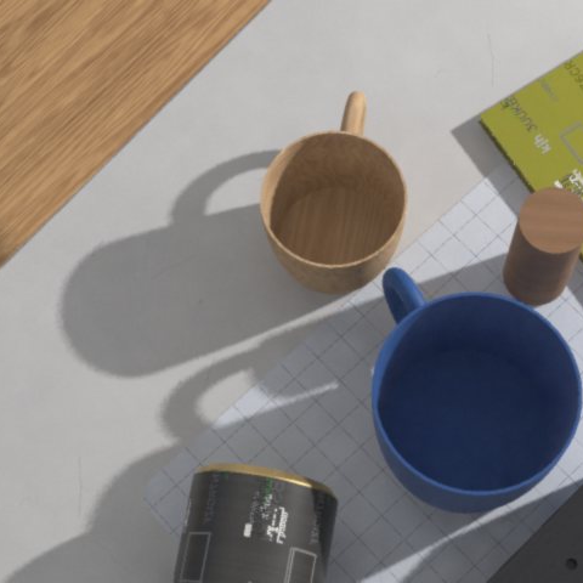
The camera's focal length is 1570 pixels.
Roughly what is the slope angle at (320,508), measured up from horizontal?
Approximately 54°.
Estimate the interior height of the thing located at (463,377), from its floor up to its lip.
Approximately 0.08 m.
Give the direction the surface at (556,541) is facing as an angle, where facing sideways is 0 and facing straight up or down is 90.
Approximately 90°.
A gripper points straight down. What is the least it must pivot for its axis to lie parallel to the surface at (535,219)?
Approximately 90°.
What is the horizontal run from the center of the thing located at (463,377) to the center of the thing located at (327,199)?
Approximately 0.13 m.
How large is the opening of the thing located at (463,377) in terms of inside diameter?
Approximately 0.10 m.
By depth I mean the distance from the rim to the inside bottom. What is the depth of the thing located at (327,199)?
Approximately 0.06 m.
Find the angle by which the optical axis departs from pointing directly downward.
Approximately 18°.
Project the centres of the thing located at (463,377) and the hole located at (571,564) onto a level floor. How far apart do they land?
Approximately 0.09 m.
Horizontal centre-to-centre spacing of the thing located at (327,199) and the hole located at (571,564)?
Approximately 0.22 m.
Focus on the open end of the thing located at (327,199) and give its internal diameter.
Approximately 0.07 m.
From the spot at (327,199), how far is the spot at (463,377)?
Approximately 0.13 m.
